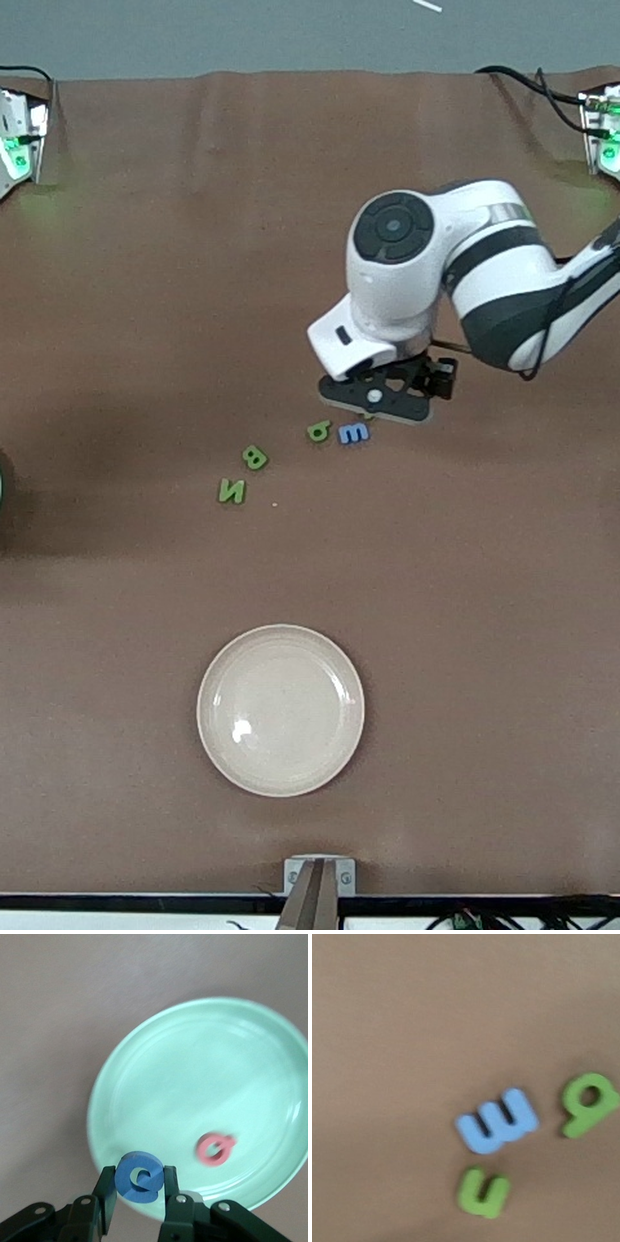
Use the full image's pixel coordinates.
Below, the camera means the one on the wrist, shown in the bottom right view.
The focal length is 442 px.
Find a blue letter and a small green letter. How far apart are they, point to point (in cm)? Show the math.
Blue letter: pixel (497, 1121), depth ≈ 22.5 cm
Small green letter: pixel (484, 1192), depth ≈ 24.0 cm
Gap across the image ≈ 4.0 cm
Depth gap = 24.0 - 22.5 = 1.5 cm
Distance = √(gap across the image² + depth gap²) = √(4.0² + 1.5²) = 4.3 cm
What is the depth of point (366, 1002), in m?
0.22
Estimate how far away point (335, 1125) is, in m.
0.24
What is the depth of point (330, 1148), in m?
0.24
